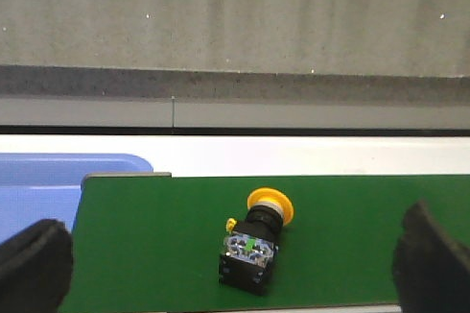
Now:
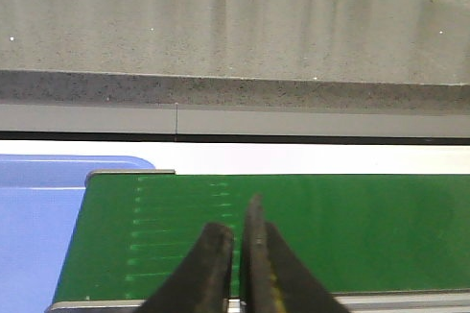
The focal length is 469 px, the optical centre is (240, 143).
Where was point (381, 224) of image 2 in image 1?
[374, 229]
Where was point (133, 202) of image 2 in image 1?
[129, 207]
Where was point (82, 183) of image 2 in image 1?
[79, 183]
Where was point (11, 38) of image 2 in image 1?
[4, 29]
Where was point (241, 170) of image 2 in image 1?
[237, 164]
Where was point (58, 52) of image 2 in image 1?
[52, 44]
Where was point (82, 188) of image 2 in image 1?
[79, 190]
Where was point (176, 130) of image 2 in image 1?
[172, 123]
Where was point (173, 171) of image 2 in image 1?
[169, 174]
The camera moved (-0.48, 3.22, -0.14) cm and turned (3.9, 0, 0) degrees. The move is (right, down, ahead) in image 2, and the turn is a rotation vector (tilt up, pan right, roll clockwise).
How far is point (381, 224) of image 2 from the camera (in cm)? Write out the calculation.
Same point in image 1: (374, 229)
Lens distortion: small
Without the rotation = (374, 229) rotated by (-3.9, 0, 0) degrees = (376, 262)
Disparity in y = 262 - 224 = 38 px
Pixels from centre = 262 - 143 = 119 px
Depth = (focal length * move down - pixels from centre * move ahead) / disparity = (469 * 3.22 - 119 * (-0.14)) / 38 = (1510.18 - (-16.66)) / 38 = 1526.84 / 38 = 40.2 cm
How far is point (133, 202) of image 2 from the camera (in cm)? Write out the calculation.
Same point in image 1: (129, 207)
Lens distortion: small
Without the rotation = (129, 207) rotated by (-3.9, 0, 0) degrees = (128, 240)
Disparity in y = 240 - 202 = 38 px
Pixels from centre = 240 - 143 = 97 px
Depth = (focal length * move down - pixels from centre * move ahead) / disparity = (469 * 3.22 - 97 * (-0.14)) / 38 = (1510.18 - (-13.58)) / 38 = 1523.76 / 38 = 40.1 cm
